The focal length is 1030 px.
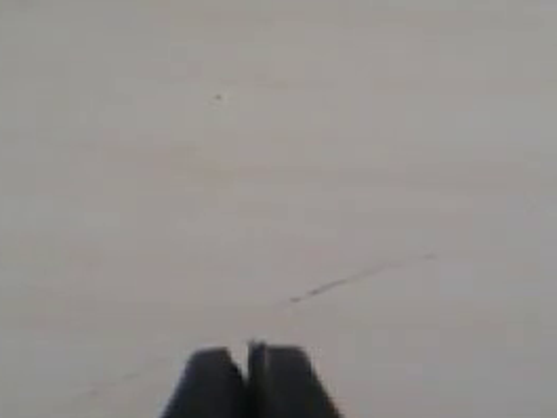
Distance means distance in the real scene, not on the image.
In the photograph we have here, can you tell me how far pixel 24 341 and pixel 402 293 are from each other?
0.143 m

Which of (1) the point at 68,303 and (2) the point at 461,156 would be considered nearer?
(1) the point at 68,303

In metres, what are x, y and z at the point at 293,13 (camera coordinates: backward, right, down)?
(-0.579, 0.008, -0.111)

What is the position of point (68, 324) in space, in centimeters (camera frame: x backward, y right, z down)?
(-38.4, -7.8, 4.3)

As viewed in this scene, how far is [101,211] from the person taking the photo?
436 mm

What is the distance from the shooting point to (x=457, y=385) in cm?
36.8

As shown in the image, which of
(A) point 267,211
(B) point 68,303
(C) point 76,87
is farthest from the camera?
(C) point 76,87

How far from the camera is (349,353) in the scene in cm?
37.7

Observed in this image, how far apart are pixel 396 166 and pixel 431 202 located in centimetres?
2.9

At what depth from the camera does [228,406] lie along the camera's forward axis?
101 mm

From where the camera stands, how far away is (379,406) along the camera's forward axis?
359 mm

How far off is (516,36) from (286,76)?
0.434 feet

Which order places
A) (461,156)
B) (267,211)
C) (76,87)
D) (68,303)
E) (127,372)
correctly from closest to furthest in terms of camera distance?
(127,372)
(68,303)
(267,211)
(461,156)
(76,87)

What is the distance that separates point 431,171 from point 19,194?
0.182 m

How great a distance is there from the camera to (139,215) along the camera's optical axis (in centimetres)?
43.6

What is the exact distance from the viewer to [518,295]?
0.404 metres

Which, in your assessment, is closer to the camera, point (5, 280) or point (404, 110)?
point (5, 280)

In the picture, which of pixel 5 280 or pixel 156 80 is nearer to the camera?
pixel 5 280

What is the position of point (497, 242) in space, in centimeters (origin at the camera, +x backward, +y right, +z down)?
(-42.8, 8.9, 1.3)

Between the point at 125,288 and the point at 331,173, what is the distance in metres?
0.114

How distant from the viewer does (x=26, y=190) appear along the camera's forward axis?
446 mm

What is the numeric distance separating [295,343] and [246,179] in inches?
3.97

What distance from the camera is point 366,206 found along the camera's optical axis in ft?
1.456
